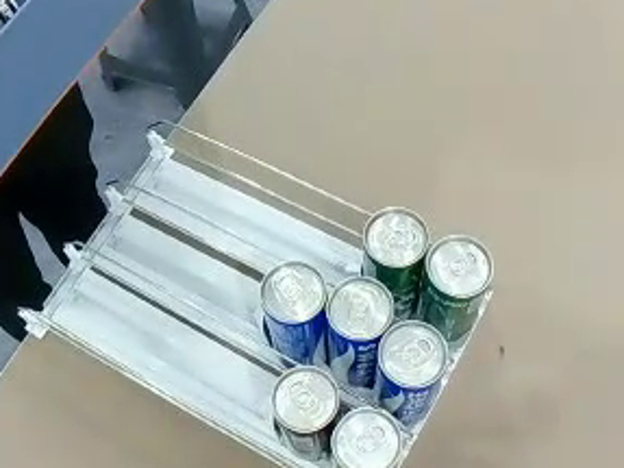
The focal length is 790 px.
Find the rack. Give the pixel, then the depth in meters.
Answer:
(159, 284), 0.746 meters

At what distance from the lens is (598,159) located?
0.80 m

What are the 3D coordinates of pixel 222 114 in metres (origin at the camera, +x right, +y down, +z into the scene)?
(-0.094, -0.130, 0.839)

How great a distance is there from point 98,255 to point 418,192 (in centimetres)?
32.7

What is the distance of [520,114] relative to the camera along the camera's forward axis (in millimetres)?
824

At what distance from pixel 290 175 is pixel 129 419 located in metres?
0.29

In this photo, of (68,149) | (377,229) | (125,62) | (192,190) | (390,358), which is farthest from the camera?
(125,62)

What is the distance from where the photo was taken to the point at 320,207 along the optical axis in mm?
782

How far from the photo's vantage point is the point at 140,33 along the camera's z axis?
202.0 cm

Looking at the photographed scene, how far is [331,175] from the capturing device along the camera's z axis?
79.9 centimetres

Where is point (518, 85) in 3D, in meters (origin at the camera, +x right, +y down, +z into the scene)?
(0.231, -0.164, 0.841)

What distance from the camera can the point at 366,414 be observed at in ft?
1.85

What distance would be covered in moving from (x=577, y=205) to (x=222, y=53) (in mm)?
1341

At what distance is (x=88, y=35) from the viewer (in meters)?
0.59

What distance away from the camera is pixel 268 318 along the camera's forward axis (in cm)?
60.9

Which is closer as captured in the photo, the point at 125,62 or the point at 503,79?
the point at 503,79

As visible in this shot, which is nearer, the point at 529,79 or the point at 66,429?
the point at 66,429

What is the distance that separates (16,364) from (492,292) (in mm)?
468
